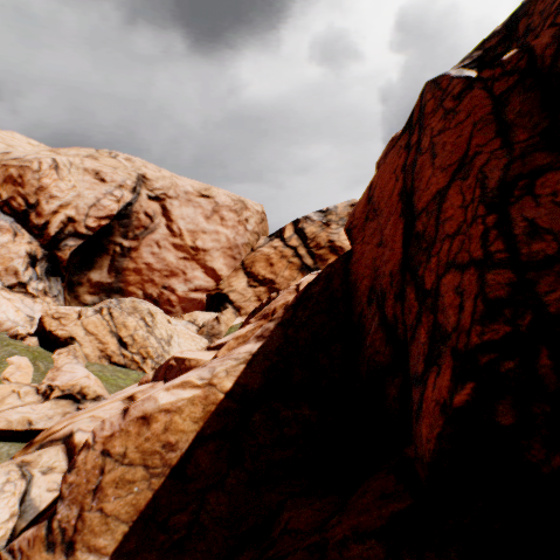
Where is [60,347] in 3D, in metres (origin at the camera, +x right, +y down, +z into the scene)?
(-14.63, 4.49, 24.69)

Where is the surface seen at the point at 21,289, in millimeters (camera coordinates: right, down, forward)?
(-22121, 771, 31623)

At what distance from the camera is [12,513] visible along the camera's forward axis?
11097 millimetres

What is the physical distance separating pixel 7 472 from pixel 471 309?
14.7 metres

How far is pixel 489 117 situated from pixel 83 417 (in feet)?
56.0

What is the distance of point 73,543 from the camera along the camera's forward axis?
949 centimetres

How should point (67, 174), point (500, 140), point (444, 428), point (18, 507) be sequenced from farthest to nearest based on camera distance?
point (67, 174) > point (18, 507) > point (500, 140) > point (444, 428)

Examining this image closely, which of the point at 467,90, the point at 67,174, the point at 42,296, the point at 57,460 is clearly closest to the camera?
the point at 467,90

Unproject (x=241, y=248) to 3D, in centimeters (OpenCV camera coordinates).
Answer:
(-448, -368, 4303)

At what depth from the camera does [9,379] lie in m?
20.3

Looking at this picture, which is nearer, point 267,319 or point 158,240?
point 267,319

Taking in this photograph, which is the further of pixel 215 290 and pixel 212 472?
pixel 215 290

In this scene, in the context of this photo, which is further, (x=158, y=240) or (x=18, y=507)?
(x=158, y=240)

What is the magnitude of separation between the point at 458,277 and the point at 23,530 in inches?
562

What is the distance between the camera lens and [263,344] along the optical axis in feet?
43.1

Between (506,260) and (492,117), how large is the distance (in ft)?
12.2

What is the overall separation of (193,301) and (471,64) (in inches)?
1322

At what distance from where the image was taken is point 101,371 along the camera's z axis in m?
23.7

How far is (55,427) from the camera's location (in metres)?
16.3

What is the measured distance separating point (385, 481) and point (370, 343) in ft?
15.1

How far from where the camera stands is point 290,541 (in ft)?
25.4

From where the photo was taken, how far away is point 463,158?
8.36 meters

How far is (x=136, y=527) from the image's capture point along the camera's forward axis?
9688 millimetres
